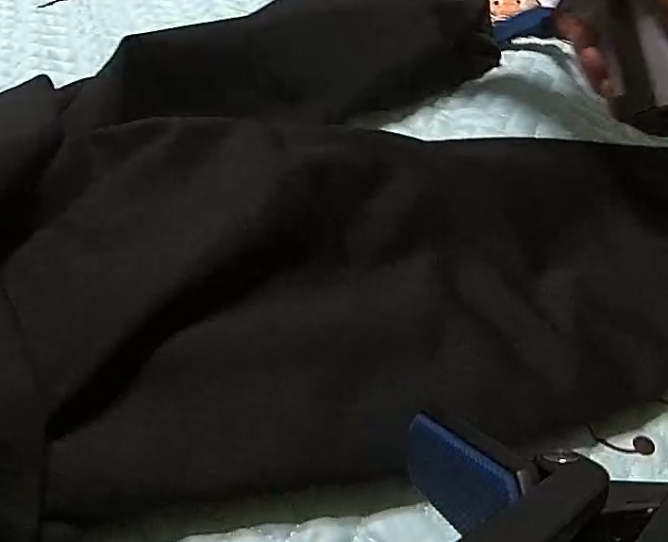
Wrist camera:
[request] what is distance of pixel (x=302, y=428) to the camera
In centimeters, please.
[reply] about 21.8 centimeters
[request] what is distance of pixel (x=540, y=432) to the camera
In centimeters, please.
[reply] about 23.7 centimeters
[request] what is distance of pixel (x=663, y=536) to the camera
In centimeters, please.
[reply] about 8.2 centimeters
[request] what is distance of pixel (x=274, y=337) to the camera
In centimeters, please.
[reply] about 23.1 centimeters
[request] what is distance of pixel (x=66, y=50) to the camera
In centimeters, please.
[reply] about 45.0 centimeters
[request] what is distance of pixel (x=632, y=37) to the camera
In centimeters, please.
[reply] about 29.7 centimeters
